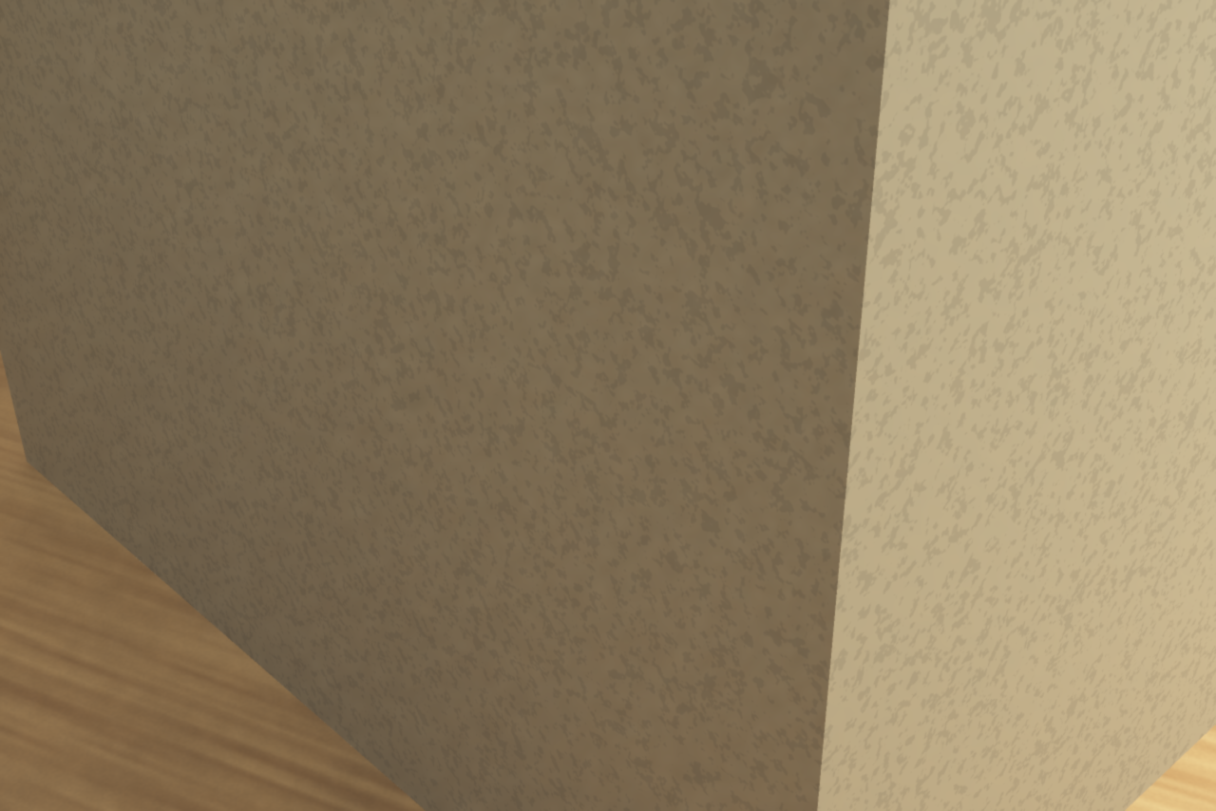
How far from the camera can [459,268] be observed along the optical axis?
0.231 metres

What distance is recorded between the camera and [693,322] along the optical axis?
197 mm

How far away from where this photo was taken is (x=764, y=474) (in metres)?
0.198

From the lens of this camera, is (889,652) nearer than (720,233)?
No

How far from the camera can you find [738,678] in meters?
0.218

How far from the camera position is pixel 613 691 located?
24.3 cm

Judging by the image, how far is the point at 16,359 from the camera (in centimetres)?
39.0

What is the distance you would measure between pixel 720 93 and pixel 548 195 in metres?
0.037

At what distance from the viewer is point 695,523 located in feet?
0.694

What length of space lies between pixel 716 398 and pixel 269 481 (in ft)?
0.441

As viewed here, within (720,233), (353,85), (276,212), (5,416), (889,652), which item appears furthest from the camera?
(5,416)

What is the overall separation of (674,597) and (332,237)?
0.268 ft

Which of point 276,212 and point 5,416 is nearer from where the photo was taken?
point 276,212

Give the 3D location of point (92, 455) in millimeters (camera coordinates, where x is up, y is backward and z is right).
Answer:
(-12, -375, -120)

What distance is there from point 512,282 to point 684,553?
44 millimetres

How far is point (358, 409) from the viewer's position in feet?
0.884

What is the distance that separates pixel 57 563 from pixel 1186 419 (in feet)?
0.838

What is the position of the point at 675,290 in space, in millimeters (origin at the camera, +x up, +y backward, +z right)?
(14, -197, 8)

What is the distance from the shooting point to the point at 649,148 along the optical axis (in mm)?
191

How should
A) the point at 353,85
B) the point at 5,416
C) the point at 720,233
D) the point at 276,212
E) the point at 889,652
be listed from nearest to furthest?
the point at 720,233, the point at 889,652, the point at 353,85, the point at 276,212, the point at 5,416

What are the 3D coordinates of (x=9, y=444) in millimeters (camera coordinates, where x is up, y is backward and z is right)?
(-10, -420, -157)

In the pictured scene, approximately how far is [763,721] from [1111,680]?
88mm
